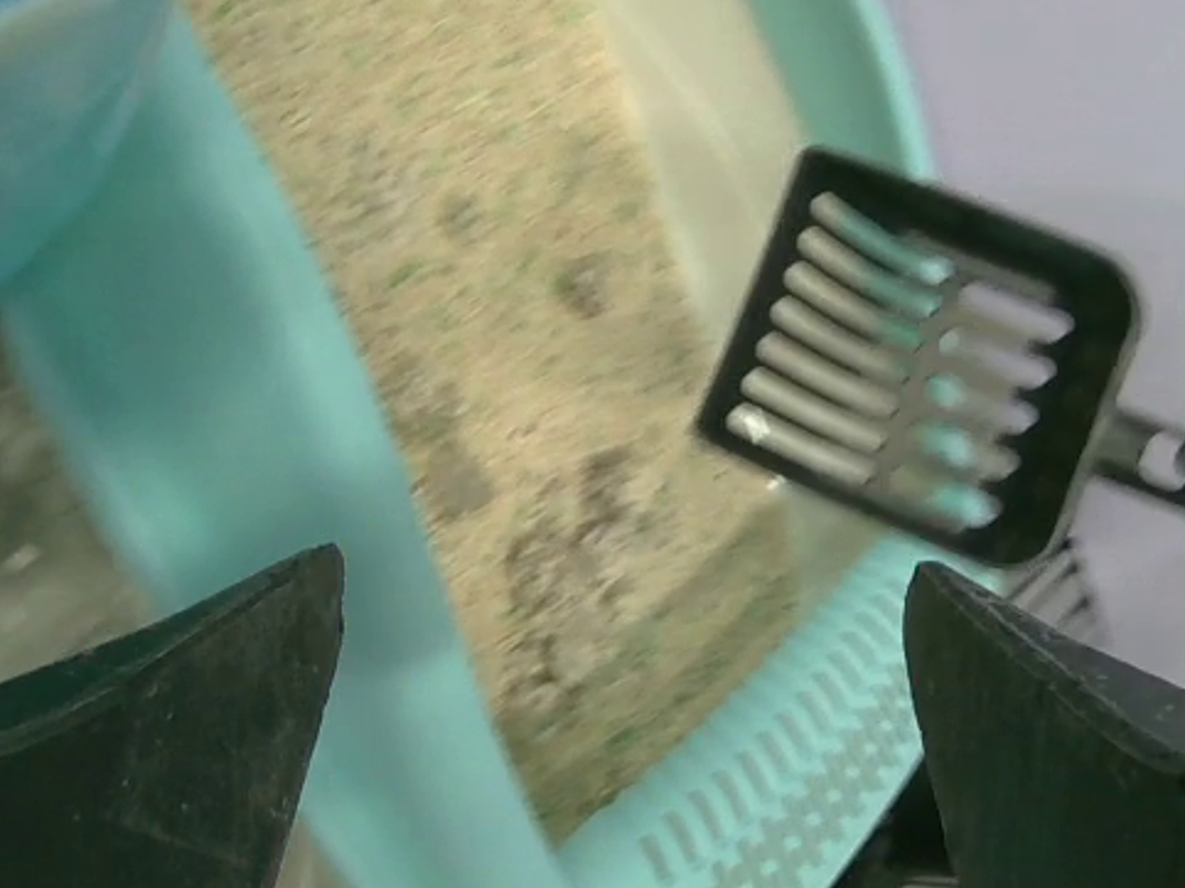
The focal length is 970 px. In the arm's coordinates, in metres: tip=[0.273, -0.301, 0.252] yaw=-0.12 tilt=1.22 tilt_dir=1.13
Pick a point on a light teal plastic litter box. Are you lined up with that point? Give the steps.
Light teal plastic litter box: at (185, 355)
Spot straight below the gripper: (359, 603)
Error right in the image ≈ -0.040 m
Error up in the image ≈ 0.054 m
Image right, in the arm's axes = (cos(yaw), sin(yaw)) = (cos(-0.12), sin(-0.12)) = (0.993, -0.120)
Image up, in the arm's axes = (-sin(yaw), cos(yaw)) = (0.120, 0.993)
Move = error right × image right + error up × image up = -0.040 × (0.993, -0.120) + 0.054 × (0.120, 0.993) = (-0.033, 0.058) m
New position = tip + move = (0.273, -0.301) + (-0.033, 0.058) = (0.240, -0.243) m
Length of the move = √((-0.033)² + 0.058²) = 0.067 m
Lined up (within 0.02 m)? 0.067 ≥ 0.02, so no
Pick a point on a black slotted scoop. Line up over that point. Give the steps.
Black slotted scoop: at (928, 355)
Spot straight below the gripper: (359, 603)
Error right in the image ≈ 0.144 m
Error up in the image ≈ 0.079 m
Image right, in the arm's axes = (cos(yaw), sin(yaw)) = (cos(-0.12), sin(-0.12)) = (0.993, -0.120)
Image up, in the arm's axes = (-sin(yaw), cos(yaw)) = (0.120, 0.993)
Move = error right × image right + error up × image up = 0.144 × (0.993, -0.120) + 0.079 × (0.120, 0.993) = (0.152, 0.061) m
New position = tip + move = (0.273, -0.301) + (0.152, 0.061) = (0.425, -0.240) m
Length of the move = √(0.152² + 0.061²) = 0.164 m
Already lined up (within 0.02 m)? 0.164 ≥ 0.02, so no
